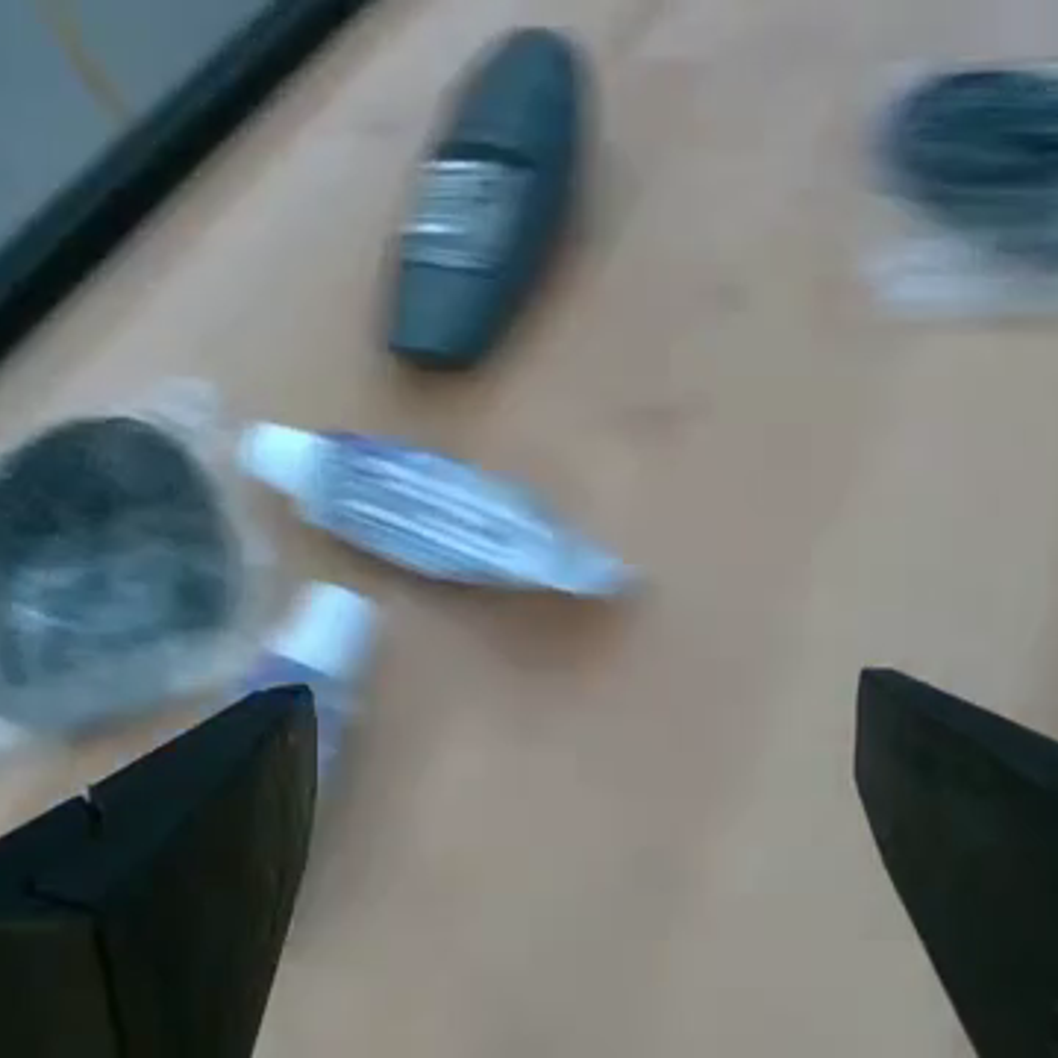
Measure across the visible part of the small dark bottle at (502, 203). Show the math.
Real size ≈ 4.3 cm
Edge pixels: (420, 179), (566, 222)
Size in the image = √((566 − 420)² + (222 − 179)²) = 152 px
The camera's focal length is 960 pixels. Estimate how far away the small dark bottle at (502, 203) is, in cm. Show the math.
Distance from the camera = focal length × real size ÷ size in the image = 960 × 4.3 ÷ 152 = 27.2 cm
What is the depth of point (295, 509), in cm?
25.1
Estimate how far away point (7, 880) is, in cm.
6.2
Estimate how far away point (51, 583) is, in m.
0.240
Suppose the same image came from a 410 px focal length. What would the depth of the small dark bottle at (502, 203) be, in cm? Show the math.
Distance from the camera = focal length × real size ÷ size in the image = 410 × 4.3 ÷ 152 = 11.6 cm
